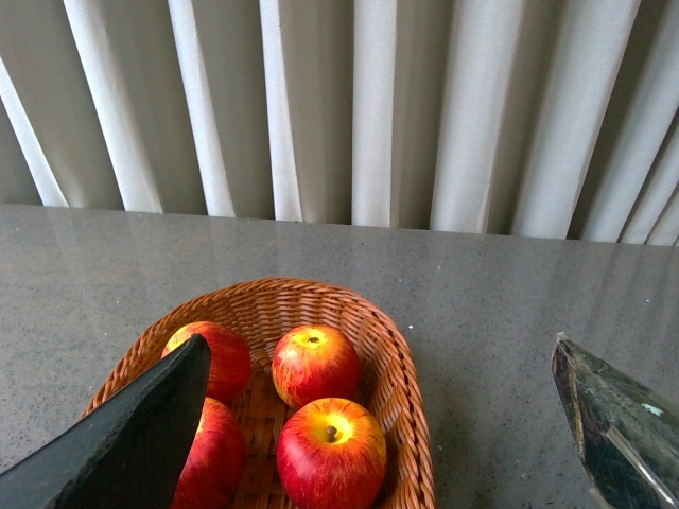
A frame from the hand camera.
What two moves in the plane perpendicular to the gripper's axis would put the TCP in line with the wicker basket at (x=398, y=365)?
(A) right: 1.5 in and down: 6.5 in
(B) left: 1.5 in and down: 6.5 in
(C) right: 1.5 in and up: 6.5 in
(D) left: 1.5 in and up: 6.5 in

(A) right: 1.5 in and down: 6.5 in

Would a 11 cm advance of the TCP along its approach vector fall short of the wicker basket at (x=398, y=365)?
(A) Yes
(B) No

(A) Yes

